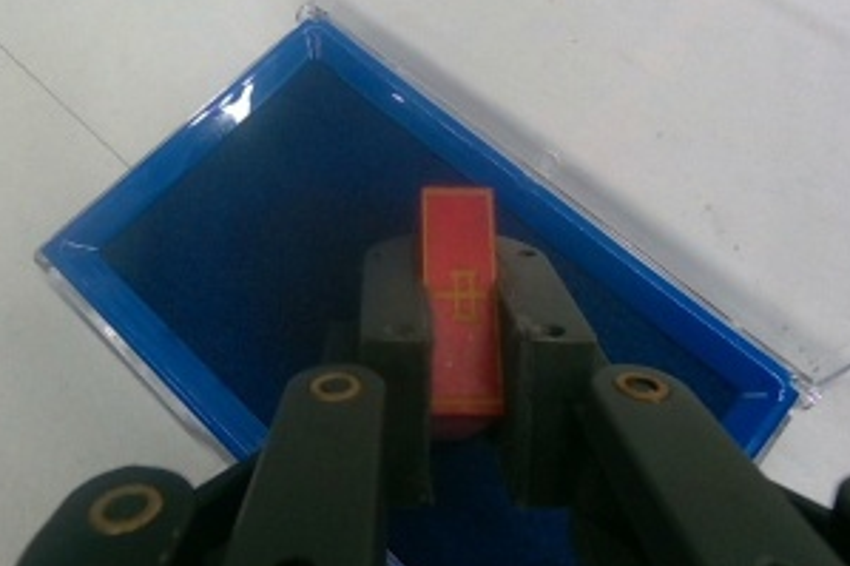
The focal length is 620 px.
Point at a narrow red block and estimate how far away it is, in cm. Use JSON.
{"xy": [456, 206], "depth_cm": 9.5}
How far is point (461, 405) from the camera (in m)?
0.085
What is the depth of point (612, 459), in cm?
6.3
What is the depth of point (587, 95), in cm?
15.9
